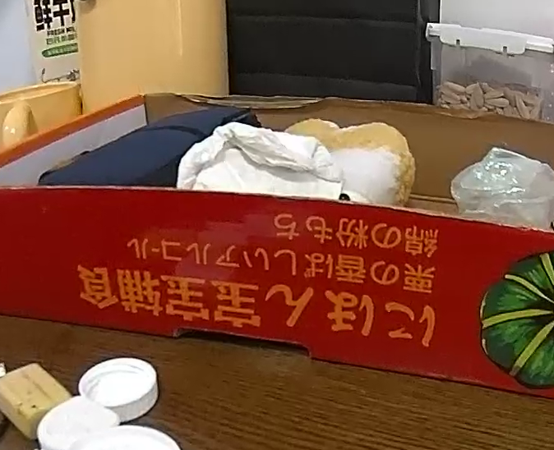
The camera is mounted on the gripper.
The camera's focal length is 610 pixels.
Which is the more faraway one, point 214,308 or point 302,167?
[A] point 214,308 [B] point 302,167
Answer: [B] point 302,167
Estimate the true distance between point 386,388 and point 399,267.
[A] 4.9 centimeters [B] 8.3 centimeters
Answer: [A] 4.9 centimeters
Compared with point 425,185, is point 375,98 farther from the camera?
[A] No [B] Yes
Answer: [B] Yes
